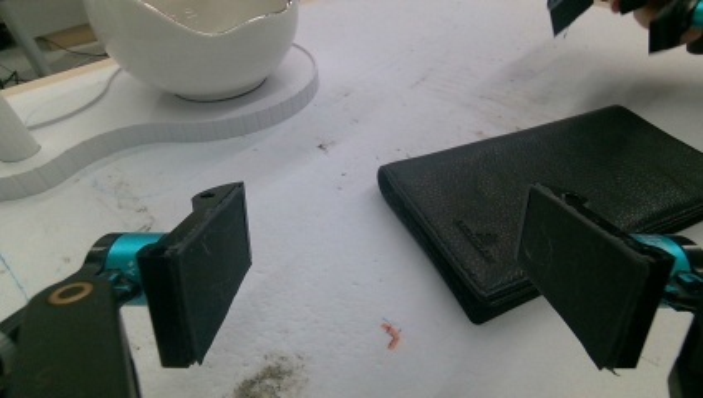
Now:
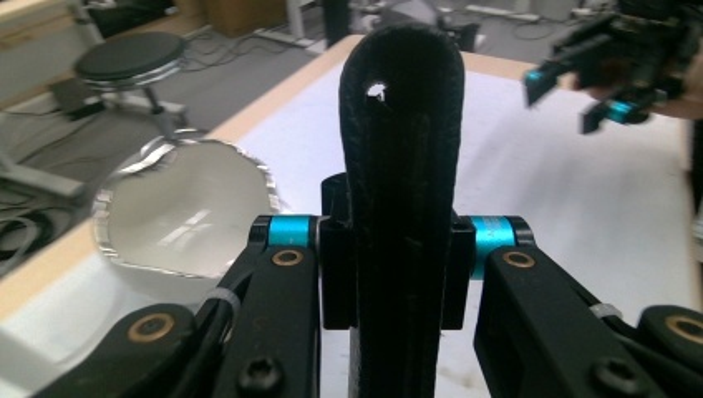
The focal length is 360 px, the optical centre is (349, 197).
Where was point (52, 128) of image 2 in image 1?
hidden
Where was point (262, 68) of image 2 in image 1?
hidden
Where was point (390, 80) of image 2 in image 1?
moved
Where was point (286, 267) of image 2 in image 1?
on the gripper
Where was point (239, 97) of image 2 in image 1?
hidden
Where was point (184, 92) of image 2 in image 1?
hidden
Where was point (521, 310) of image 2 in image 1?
on the gripper
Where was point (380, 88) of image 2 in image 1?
out of view
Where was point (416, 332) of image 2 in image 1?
moved
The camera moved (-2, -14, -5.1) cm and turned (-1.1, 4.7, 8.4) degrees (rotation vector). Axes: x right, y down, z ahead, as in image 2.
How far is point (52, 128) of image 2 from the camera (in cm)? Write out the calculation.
In image 1: hidden, so can't triangulate
Depth ≈ 168.4 cm
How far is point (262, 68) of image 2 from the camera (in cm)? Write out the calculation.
In image 1: hidden, so can't triangulate
Depth ≈ 202.6 cm
